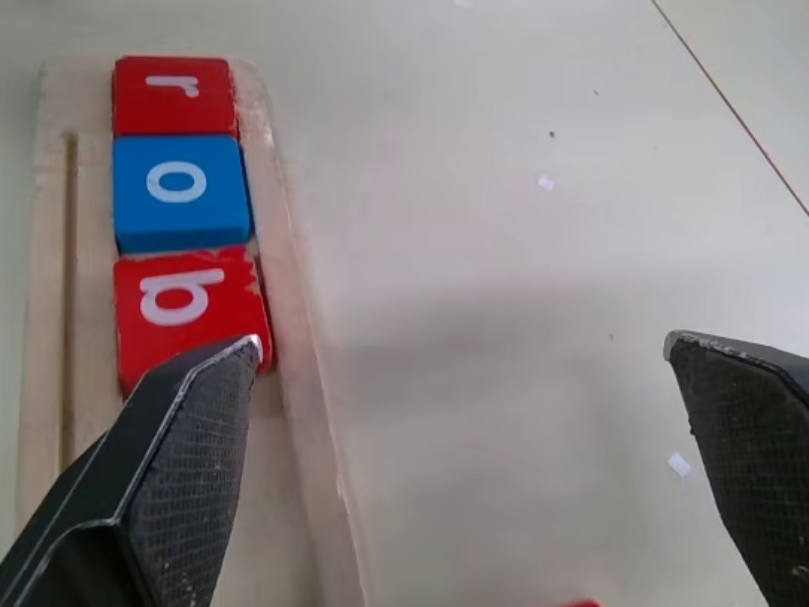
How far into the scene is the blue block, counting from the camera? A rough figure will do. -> Approximately 144 millimetres.
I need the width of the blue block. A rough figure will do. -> Approximately 31 millimetres.
